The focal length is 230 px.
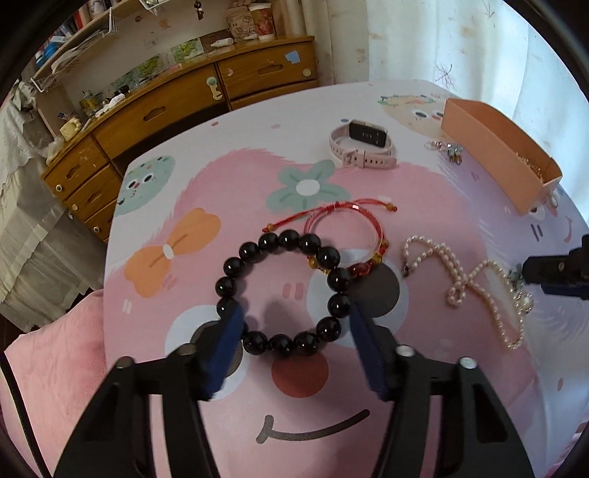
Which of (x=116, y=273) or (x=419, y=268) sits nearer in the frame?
(x=419, y=268)

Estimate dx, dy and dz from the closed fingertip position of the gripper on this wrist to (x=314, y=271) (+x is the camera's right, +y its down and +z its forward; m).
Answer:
(0.015, -0.019, 0.025)

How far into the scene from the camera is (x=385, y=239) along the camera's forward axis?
0.152 meters

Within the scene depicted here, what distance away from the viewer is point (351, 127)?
21.6 centimetres

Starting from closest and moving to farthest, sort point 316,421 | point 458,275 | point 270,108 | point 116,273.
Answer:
1. point 316,421
2. point 458,275
3. point 116,273
4. point 270,108

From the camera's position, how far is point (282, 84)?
0.640 metres

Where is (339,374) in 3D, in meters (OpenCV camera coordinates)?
(0.027, 0.075, 0.118)

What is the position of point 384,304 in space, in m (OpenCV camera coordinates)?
(0.059, 0.036, 0.136)

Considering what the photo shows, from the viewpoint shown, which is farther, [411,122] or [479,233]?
[411,122]

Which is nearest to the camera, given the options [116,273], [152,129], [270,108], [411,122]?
[116,273]

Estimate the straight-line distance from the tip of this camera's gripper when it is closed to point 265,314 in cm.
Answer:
2.4

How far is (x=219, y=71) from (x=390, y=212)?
0.726m

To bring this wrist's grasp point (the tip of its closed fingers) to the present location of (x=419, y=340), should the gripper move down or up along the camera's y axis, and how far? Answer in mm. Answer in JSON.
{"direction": "down", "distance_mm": 23}

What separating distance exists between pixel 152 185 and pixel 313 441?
1.029ft

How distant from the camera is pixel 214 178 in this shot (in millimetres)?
227

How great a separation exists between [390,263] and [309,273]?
58mm

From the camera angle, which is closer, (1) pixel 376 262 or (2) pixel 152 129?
(1) pixel 376 262

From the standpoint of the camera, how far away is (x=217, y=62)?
19.63 inches

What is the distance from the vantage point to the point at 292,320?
0.459ft

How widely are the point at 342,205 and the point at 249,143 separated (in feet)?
0.503

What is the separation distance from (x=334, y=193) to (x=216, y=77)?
2.227 ft

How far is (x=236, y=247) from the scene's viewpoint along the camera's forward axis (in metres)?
0.175

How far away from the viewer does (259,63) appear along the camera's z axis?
55.1 centimetres

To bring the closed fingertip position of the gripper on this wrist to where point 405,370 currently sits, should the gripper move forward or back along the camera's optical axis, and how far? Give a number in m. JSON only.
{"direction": "back", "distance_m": 0.068}

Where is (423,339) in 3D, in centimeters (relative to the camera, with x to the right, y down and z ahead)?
(8.3, 5.7, 11.9)

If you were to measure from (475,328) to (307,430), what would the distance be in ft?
0.427

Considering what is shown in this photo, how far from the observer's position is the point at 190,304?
15.5 cm
